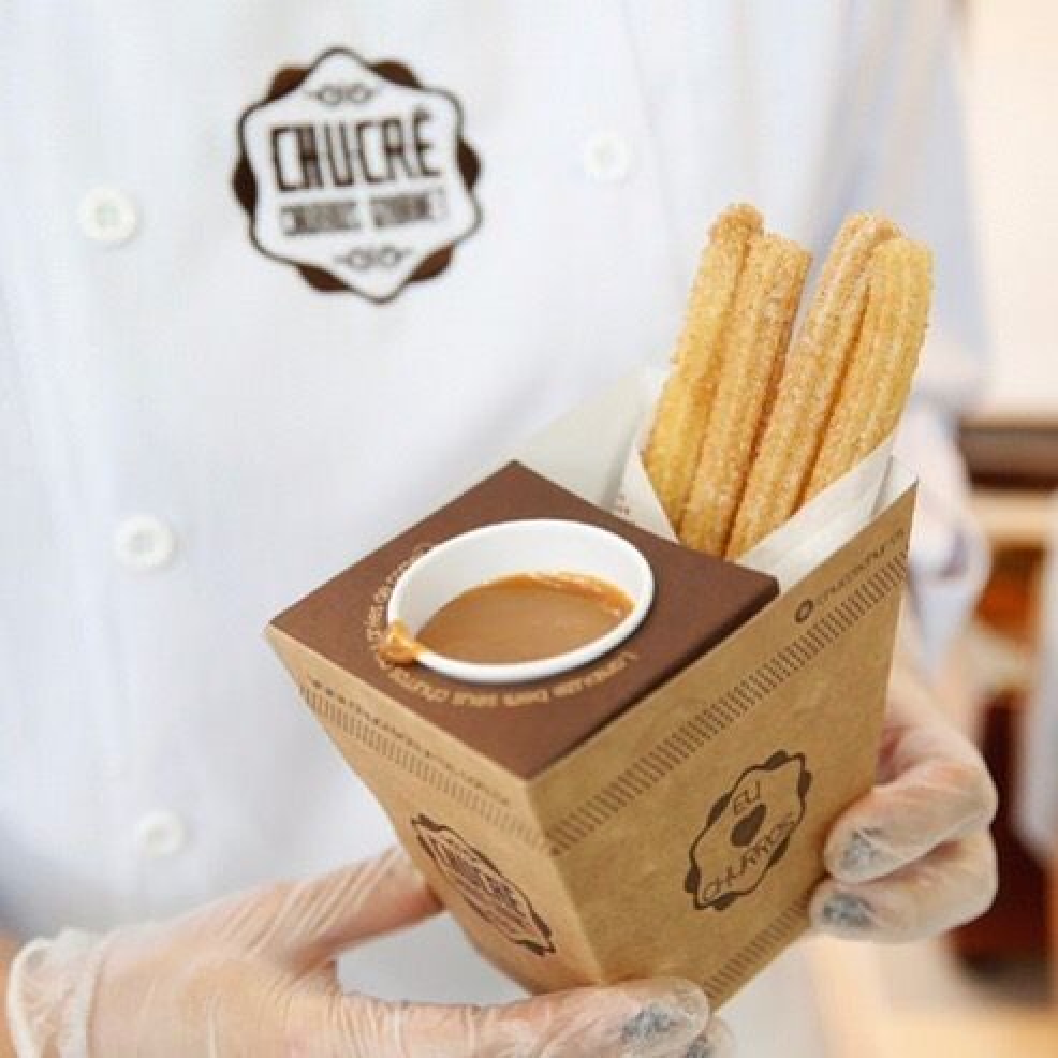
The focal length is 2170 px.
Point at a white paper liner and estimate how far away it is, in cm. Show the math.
Position in the image: (792, 533)
Endpoints: (621, 481), (865, 524)
Size in the image = √((865 - 621)² + (524 - 481)²) = 248 px
True size ≈ 5.2 cm
Distance = focal length · true size / size in the image = 2170 · 5.2 / 248 = 45.5 cm
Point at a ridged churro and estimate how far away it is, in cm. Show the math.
Position in the image: (810, 385)
Endpoints: (737, 556), (870, 217)
Size in the image = √((870 - 737)² + (556 - 217)²) = 364 px
True size ≈ 7.7 cm
Distance = focal length · true size / size in the image = 2170 · 7.7 / 364 = 45.9 cm
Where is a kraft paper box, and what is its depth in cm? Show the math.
Position in the image: (629, 735)
Endpoints: (391, 818), (893, 619)
Size in the image = √((893 - 391)² + (818 - 619)²) = 540 px
True size ≈ 11.0 cm
Distance = focal length · true size / size in the image = 2170 · 11.0 / 540 = 44.2 cm
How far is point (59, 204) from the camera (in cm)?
50.3
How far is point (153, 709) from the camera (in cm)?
54.8
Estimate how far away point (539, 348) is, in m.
0.545
